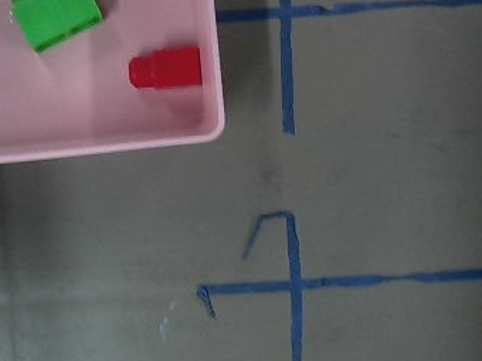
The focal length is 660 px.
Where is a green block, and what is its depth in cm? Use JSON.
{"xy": [55, 12], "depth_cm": 52.4}
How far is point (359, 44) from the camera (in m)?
0.563
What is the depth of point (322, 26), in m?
0.562
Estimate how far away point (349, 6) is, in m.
0.561
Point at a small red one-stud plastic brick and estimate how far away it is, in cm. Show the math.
Pixel: (172, 68)
Endpoints: (163, 50), (167, 88)
Size in pixels = √((167 - 163)² + (88 - 50)²) = 38 px
True size ≈ 3.1 cm
Distance from the camera = focal length × true size / size in pixels = 660 × 3.1 / 38 = 53.8 cm
